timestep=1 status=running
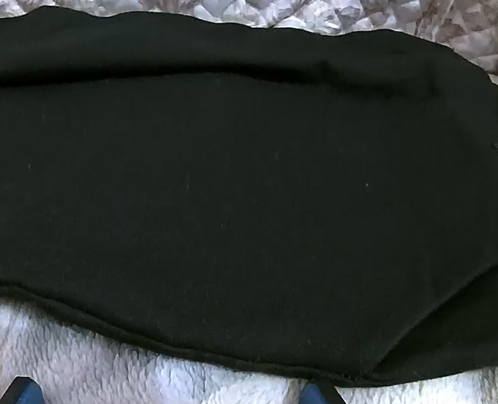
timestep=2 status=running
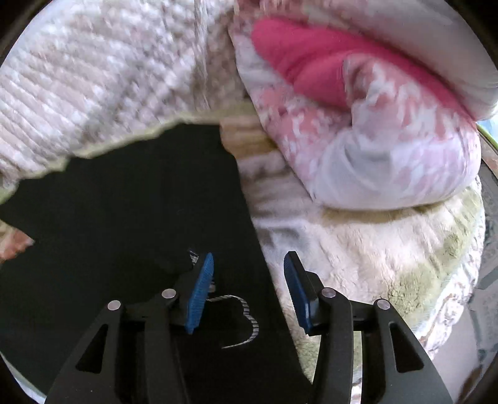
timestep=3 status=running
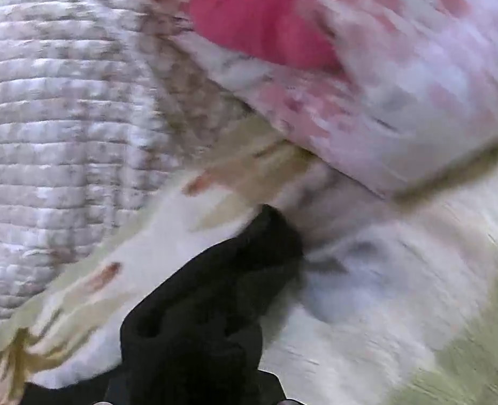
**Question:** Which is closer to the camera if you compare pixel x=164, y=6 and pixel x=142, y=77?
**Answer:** pixel x=164, y=6

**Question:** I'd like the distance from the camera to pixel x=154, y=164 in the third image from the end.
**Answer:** 169 millimetres

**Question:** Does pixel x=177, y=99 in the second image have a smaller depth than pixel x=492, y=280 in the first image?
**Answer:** no

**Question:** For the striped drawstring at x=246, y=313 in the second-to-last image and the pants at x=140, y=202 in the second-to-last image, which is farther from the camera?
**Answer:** the pants

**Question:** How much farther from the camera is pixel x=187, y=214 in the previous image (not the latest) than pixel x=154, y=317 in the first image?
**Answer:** 64 millimetres

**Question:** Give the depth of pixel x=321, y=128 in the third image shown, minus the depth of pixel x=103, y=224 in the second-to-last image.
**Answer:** 110 millimetres

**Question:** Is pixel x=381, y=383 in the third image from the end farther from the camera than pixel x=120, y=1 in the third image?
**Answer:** no

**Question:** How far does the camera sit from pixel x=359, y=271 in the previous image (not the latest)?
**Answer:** 141 millimetres

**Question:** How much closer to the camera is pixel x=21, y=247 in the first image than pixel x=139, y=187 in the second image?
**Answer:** 79 millimetres

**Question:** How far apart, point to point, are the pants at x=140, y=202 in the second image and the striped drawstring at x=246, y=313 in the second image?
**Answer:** 160 millimetres

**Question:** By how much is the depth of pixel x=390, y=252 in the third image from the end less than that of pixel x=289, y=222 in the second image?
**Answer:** 51 millimetres

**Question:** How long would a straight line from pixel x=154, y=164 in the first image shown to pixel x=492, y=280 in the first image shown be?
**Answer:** 145 millimetres

